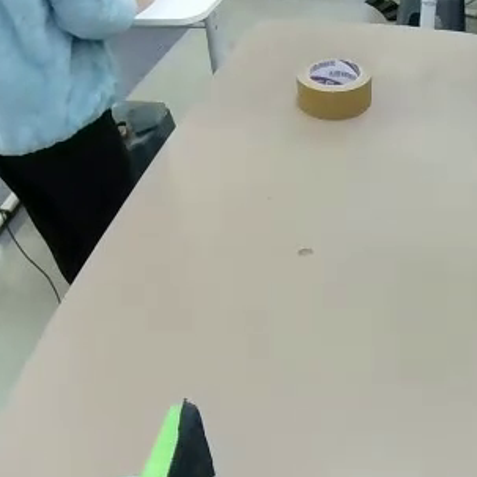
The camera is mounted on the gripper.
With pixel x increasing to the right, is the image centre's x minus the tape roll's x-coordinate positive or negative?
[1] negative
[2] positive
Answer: 1
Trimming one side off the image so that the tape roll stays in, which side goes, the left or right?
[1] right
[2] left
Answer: 2
